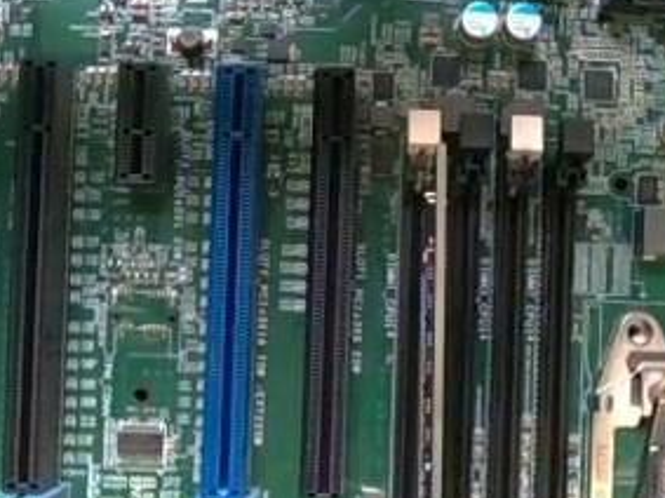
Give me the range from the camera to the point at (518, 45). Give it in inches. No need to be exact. Roughly 8 in.
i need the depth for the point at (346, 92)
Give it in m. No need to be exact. Around 0.20 m.
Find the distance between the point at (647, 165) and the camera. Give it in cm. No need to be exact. I'd estimate 20 cm.
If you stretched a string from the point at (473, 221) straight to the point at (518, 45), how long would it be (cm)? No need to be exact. Somewhere around 4 cm.
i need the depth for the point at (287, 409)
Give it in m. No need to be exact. 0.20 m or so.
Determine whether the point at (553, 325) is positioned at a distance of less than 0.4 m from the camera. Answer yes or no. Yes
